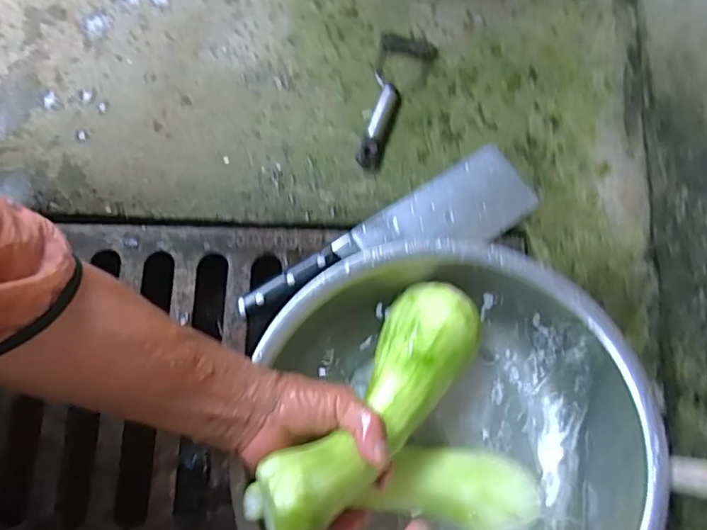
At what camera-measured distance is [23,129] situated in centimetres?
57.2

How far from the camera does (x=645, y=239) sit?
0.531m

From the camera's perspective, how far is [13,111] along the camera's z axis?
58.1 centimetres

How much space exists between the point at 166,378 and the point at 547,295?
295mm

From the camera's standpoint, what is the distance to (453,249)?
44.7 centimetres

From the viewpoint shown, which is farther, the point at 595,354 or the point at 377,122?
the point at 377,122

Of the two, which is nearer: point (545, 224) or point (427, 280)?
point (427, 280)

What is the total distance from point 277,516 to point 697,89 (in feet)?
1.598

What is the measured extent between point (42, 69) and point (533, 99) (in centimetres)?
52.7

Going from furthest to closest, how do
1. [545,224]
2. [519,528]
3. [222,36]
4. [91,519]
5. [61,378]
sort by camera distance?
[222,36]
[545,224]
[91,519]
[519,528]
[61,378]

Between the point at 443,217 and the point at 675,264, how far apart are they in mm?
213

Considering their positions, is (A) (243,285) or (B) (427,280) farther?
(A) (243,285)

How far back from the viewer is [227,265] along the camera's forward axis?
1.746 feet

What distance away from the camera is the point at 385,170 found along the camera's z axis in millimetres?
565

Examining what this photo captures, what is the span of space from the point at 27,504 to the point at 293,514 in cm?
31.0

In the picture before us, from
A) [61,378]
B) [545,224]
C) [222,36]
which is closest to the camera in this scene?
[61,378]

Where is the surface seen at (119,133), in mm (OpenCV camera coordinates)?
(-243, -137, 575)

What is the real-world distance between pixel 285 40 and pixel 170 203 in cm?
22.0

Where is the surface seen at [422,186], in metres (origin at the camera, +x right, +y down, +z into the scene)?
(0.069, -0.078, 0.552)

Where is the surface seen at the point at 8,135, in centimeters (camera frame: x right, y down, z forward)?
(-35.5, -13.3, 56.9)

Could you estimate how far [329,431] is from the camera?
378 millimetres

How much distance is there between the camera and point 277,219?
0.562 m

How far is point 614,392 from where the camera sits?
437mm
